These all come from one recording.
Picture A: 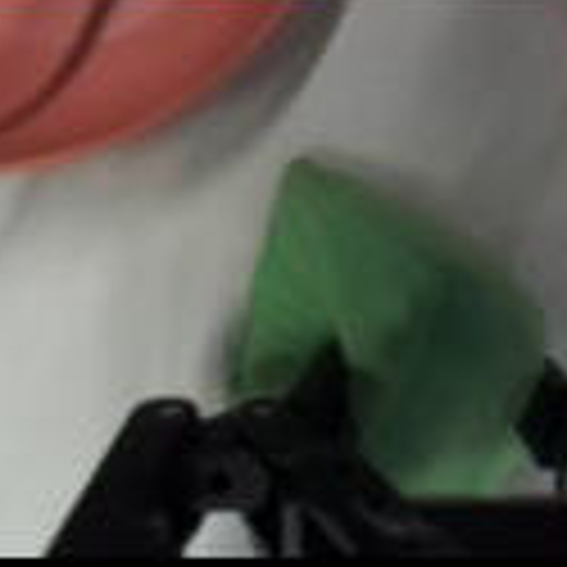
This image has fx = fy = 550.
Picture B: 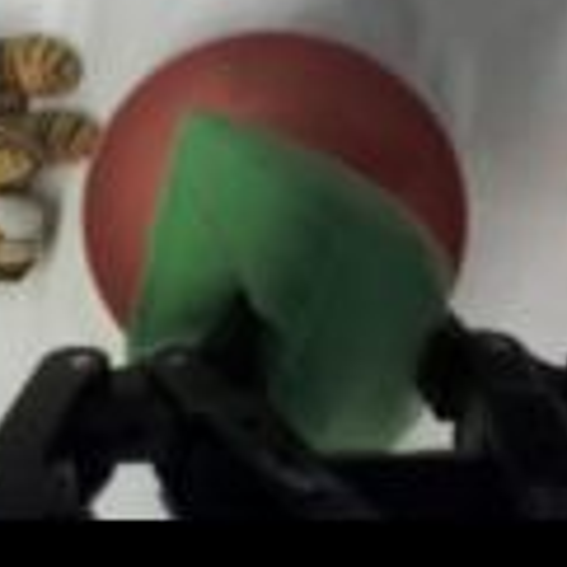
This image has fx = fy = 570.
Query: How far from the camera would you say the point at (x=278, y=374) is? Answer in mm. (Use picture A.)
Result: 154
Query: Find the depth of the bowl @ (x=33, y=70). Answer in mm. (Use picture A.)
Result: 165
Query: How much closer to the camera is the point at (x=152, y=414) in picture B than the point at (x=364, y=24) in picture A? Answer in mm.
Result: 57
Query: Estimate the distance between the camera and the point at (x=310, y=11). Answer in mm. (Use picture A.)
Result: 164
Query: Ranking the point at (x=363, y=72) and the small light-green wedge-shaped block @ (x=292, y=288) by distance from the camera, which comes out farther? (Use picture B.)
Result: point at (x=363, y=72)
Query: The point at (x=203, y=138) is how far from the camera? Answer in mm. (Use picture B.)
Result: 149
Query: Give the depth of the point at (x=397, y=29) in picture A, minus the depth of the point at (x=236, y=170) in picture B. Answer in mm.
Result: 22
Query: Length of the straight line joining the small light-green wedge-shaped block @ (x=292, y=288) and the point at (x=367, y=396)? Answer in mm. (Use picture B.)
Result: 33
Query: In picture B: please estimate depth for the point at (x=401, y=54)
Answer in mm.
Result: 294
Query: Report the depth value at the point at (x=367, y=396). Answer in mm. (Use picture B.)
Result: 140
